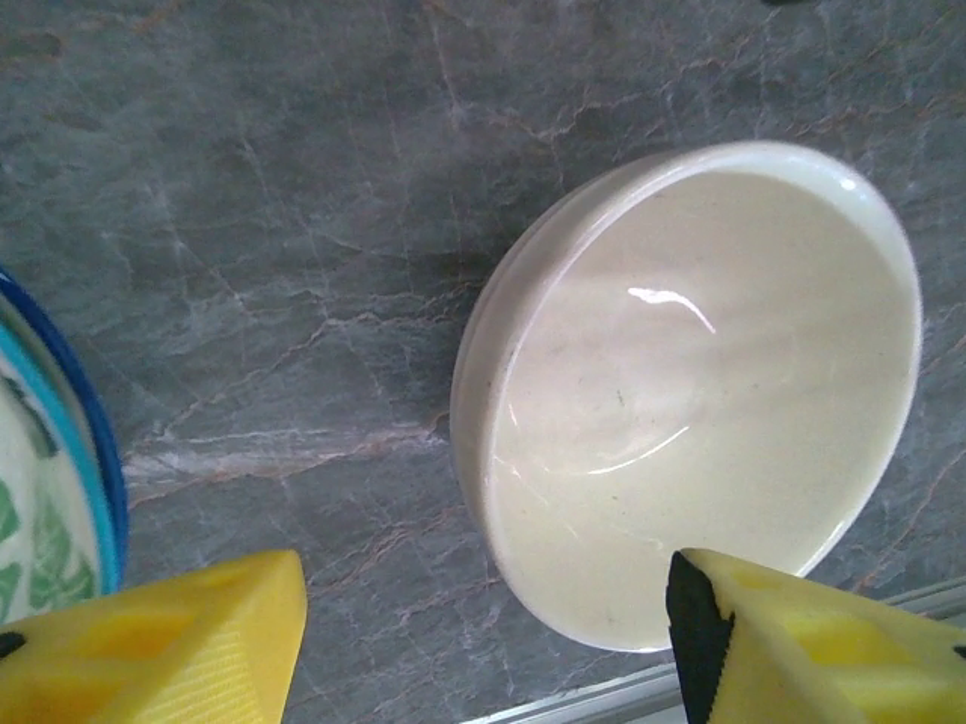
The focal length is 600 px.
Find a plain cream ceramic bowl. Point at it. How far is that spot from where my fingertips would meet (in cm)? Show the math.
Where the fingertips would meet: pixel (483, 582), depth: about 9.4 cm
Plain cream ceramic bowl: pixel (689, 361), depth: about 17.8 cm
Forward = object depth - fingertip depth = 17.8 - 9.4 = 8.4 cm
Right of the fingertips: about 6.3 cm
Down from the fingertips: about -3.5 cm
Distance = sqrt(forward^2 + right^2 + down^2) = sqrt(8.4^2 + 6.3^2 + (-3.5)^2) = 11.1 cm
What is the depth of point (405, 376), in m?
0.164
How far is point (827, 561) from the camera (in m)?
0.259
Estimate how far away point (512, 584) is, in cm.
11.8
